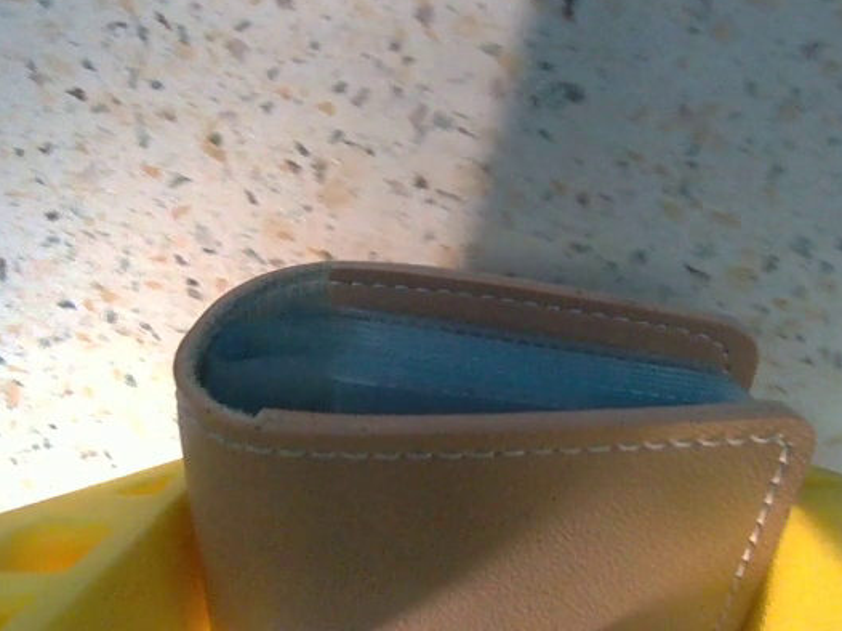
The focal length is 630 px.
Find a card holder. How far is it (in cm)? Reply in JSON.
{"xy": [425, 447], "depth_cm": 5.9}
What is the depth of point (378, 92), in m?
0.092
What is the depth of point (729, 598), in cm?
7.1
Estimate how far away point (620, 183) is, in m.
0.092
